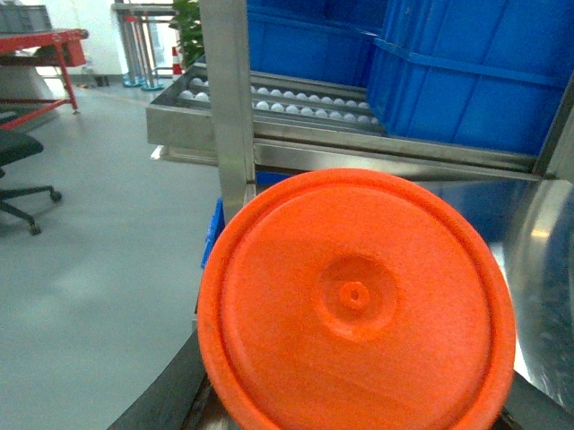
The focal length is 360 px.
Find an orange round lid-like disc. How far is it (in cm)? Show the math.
Location: (355, 306)
Edge pixels: (199, 299), (509, 299)
Size in pixels = 509 − 199 = 310 px
Physical size ≈ 5.5 cm
Distance from the camera = focal length × physical size / size in pixels = 360 × 5.5 / 310 = 6.4 cm
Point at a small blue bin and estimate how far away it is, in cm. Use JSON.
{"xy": [317, 49], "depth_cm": 107.8}
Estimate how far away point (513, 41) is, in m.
0.651
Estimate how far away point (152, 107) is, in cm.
63.5
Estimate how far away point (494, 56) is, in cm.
66.7
